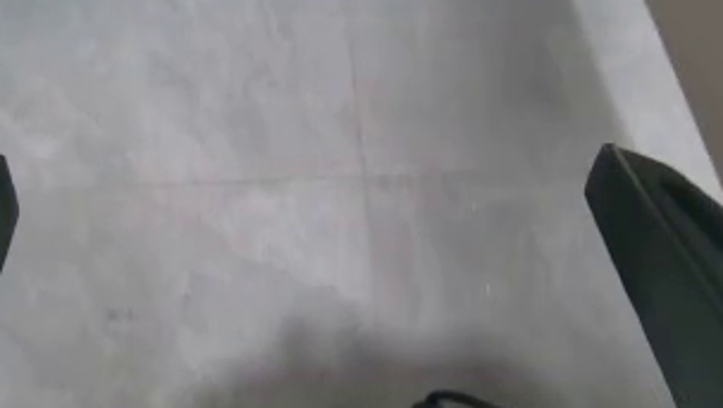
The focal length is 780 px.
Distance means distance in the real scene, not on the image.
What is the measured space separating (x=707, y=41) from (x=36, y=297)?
2.109 ft

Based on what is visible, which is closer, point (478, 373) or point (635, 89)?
point (478, 373)

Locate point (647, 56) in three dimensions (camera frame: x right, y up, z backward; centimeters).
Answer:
(32.0, 16.8, -92.7)

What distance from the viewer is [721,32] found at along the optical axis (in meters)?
0.685

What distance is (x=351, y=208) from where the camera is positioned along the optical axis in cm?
79.1

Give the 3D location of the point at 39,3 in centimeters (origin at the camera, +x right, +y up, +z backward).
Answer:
(-33.5, 20.9, -76.1)

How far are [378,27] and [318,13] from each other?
6.7 cm

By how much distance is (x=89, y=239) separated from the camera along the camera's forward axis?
723 mm

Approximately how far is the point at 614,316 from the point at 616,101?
0.242m

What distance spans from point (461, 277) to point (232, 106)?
0.292 meters

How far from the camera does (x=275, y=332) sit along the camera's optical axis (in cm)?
74.5

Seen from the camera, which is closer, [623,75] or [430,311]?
[430,311]

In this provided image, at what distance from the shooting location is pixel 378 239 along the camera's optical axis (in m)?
0.790

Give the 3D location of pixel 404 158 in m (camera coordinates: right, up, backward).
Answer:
(0.041, 0.047, -0.817)

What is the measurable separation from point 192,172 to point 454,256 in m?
0.279

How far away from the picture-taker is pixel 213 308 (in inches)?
29.01

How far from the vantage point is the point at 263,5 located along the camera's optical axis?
0.821 meters

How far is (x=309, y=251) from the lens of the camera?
2.525 feet

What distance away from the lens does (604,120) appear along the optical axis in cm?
88.9

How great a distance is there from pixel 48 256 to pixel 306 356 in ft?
0.882
